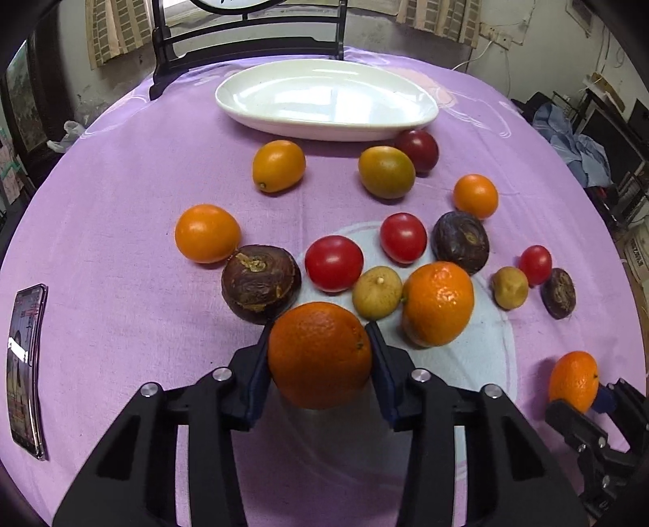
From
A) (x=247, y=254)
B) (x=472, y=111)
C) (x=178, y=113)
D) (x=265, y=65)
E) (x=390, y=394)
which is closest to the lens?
(x=390, y=394)

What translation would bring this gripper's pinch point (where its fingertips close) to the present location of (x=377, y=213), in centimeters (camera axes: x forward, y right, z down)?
(3.8, 3.9, -7.2)

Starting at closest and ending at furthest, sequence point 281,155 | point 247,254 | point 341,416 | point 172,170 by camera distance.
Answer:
point 341,416 → point 247,254 → point 281,155 → point 172,170

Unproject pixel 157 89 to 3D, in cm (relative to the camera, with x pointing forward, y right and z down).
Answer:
(29.4, -30.0, -32.6)

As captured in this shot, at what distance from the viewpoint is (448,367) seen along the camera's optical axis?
0.117 metres

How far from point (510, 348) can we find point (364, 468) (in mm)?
117

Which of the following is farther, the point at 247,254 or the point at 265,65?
the point at 265,65

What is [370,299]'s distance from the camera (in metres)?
0.116

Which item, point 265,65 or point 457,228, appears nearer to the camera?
point 457,228

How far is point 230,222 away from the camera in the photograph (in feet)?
0.433

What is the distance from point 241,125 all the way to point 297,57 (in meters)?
0.285

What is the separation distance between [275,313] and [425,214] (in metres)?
0.130

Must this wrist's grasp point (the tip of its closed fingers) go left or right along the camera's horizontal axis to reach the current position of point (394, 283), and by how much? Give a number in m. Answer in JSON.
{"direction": "right", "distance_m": 0.036}

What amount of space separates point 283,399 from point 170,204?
0.160 meters

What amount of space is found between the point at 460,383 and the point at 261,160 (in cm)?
18.5

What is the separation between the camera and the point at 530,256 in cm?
13.6

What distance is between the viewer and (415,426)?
6.2cm

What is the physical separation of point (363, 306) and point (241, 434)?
88 mm

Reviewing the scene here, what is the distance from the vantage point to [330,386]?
0.085m

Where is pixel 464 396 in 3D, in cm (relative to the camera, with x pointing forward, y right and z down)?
(6.8, 5.0, 4.5)

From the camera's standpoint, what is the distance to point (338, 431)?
0.328ft

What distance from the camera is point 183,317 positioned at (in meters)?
0.123

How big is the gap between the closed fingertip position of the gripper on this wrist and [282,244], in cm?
5.8

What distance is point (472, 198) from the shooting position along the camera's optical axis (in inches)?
6.14

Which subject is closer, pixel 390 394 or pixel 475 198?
pixel 390 394

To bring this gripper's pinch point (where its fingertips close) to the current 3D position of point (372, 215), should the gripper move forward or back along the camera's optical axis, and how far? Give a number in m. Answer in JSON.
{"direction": "forward", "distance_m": 0.037}

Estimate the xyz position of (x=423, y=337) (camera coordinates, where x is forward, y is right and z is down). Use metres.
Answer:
(0.106, 0.048, 0.033)
